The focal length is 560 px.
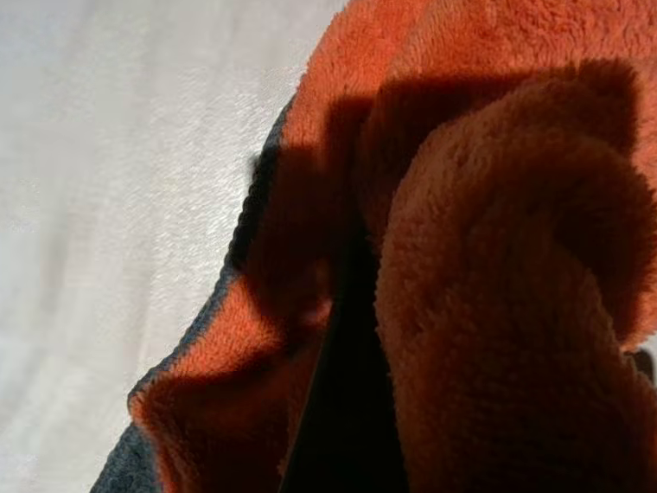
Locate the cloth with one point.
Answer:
[510,284]

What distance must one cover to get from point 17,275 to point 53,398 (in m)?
0.038

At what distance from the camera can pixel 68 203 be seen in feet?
0.566

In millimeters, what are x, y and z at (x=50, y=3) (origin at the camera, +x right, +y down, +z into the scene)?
(-81, -71, 172)

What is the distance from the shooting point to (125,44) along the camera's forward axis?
17.0 cm

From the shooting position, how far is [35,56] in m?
0.171

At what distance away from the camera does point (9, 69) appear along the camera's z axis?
0.564 feet

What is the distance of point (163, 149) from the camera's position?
0.553 feet

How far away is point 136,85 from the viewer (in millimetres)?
170

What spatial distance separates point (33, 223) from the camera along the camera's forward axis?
0.174 m

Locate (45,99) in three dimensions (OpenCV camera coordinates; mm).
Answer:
(-83, -43, 173)

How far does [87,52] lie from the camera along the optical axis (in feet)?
0.561

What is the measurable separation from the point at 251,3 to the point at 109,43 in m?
0.044
